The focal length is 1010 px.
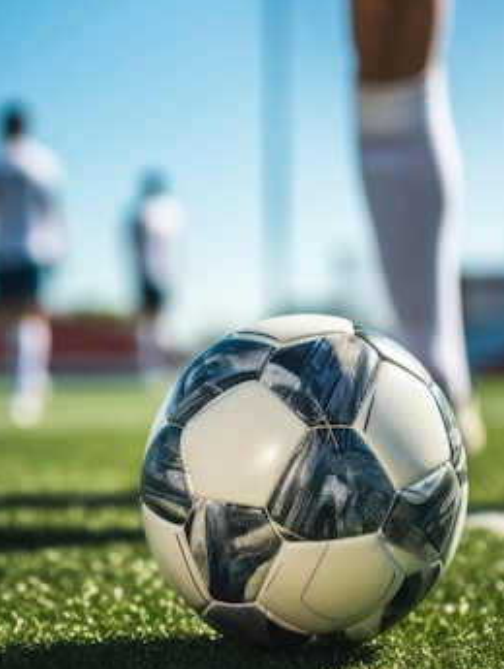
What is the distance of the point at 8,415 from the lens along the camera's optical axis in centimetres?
869

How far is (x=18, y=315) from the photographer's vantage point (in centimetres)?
921

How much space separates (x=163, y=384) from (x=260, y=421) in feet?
51.2

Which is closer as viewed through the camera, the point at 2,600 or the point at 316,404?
the point at 316,404

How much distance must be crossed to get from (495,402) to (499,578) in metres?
9.77

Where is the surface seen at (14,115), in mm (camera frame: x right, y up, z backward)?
(-2132, 1966, -8968)

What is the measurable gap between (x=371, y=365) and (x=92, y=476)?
8.17ft

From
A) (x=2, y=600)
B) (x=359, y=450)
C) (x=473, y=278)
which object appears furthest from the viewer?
(x=473, y=278)

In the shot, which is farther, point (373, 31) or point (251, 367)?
point (373, 31)

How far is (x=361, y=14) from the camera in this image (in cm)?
266

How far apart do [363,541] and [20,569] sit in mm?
875

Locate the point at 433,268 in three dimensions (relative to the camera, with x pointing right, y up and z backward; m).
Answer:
(0.50, 0.18, -2.78)

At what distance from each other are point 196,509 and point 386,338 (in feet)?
1.23

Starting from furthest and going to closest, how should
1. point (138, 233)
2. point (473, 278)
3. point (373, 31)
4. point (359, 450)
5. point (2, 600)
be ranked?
point (473, 278), point (138, 233), point (373, 31), point (2, 600), point (359, 450)

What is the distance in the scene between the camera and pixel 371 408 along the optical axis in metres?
1.31

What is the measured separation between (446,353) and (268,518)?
1.60m

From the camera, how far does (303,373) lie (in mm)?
1324

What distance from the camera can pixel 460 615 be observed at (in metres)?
1.54

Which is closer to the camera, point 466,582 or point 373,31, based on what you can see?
point 466,582

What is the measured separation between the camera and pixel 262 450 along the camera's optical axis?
50.0 inches

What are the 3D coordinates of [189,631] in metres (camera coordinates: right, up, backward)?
(-0.09, -0.42, -1.45)

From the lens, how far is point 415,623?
1.51m

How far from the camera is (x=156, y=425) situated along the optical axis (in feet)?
4.73
